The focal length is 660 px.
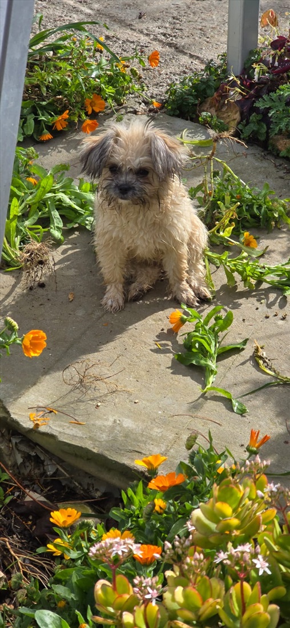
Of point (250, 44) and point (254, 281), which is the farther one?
point (250, 44)

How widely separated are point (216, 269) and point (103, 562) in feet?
8.30

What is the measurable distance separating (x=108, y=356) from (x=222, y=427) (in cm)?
84

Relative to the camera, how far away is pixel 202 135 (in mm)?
5613

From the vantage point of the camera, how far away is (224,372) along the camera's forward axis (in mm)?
3520

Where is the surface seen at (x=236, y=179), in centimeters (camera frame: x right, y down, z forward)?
(66, -97, 475)

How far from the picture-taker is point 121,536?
214 cm

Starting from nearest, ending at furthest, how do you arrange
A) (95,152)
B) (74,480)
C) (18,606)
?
(18,606) → (74,480) → (95,152)

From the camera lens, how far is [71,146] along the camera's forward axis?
5.56m

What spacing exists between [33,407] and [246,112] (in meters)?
3.53

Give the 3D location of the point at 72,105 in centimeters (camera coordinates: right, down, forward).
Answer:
(-64, -182, 577)

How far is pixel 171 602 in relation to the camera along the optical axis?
1622 millimetres

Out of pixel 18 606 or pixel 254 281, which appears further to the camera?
pixel 254 281

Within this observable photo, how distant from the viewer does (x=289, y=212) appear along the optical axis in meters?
4.86

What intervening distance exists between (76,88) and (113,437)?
3.63m

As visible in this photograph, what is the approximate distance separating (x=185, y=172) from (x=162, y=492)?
3.25 meters

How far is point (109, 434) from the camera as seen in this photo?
3.12 m

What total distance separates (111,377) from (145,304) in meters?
0.78

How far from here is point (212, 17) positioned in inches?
292

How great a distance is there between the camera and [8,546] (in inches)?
112

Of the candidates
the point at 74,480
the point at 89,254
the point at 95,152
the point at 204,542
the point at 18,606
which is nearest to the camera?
the point at 204,542

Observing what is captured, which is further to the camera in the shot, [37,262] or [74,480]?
[37,262]

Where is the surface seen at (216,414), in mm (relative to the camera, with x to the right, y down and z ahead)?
(348, 487, 3211)
